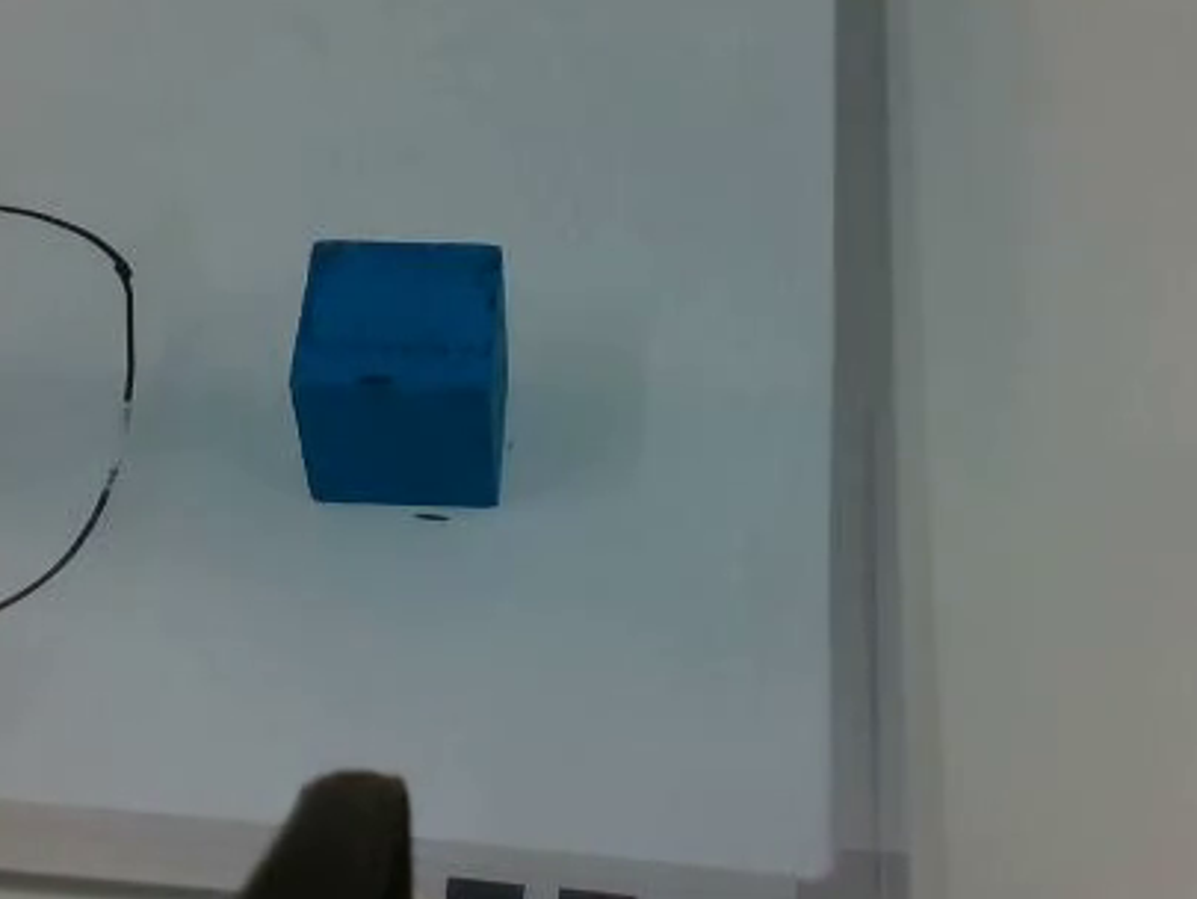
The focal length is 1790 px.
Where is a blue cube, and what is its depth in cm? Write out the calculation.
Pixel: (403, 320)
Edges: (394, 505), (402, 245)
Size in the image = √((402 − 394)² + (505 − 245)²) = 260 px
True size ≈ 6.6 cm
Distance from the camera = focal length × true size / size in the image = 1790 × 6.6 / 260 = 45.4 cm
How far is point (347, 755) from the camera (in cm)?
41.9
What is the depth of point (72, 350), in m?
0.506
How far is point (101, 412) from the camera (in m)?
0.490
